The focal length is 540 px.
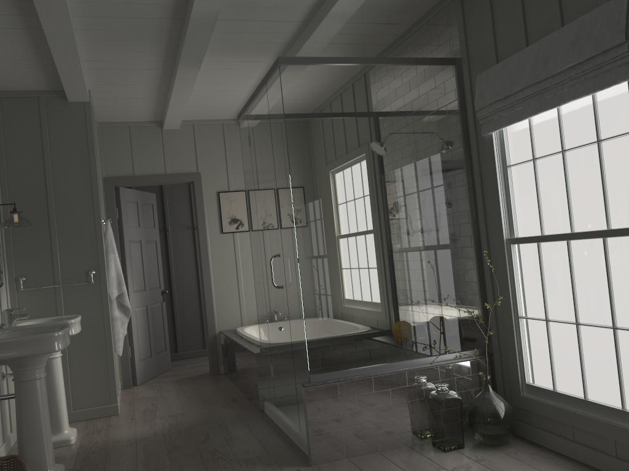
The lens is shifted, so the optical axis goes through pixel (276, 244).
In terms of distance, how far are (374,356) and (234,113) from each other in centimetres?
346

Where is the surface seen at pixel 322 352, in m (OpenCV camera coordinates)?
(0.27, 0.63, 3.16)

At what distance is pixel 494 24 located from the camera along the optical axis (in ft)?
10.3

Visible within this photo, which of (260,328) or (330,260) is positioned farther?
(260,328)

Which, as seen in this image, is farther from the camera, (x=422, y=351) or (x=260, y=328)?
(x=260, y=328)

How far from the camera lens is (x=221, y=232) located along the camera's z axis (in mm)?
5945

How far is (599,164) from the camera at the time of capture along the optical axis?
2583mm

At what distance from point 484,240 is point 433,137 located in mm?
715

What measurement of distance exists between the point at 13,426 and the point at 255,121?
289 cm

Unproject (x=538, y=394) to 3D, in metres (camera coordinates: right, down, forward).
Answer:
(1.47, 0.85, 3.05)

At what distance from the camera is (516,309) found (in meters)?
3.17

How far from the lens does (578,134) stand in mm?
2681

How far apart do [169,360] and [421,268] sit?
12.9ft

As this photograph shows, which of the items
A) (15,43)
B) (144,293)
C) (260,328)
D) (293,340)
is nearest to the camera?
(293,340)

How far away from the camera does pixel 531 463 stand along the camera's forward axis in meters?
2.82

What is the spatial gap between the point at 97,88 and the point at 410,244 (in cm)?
299

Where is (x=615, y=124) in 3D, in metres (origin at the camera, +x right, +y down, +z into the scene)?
(1.55, -0.55, 2.48)

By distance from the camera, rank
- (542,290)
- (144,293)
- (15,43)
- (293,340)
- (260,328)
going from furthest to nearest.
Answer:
(144,293), (260,328), (15,43), (293,340), (542,290)

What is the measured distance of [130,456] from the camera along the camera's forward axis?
3522 mm

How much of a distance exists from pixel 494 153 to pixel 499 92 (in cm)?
36

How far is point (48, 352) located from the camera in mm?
3005

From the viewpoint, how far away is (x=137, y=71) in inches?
170

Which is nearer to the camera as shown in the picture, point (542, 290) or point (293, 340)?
point (542, 290)
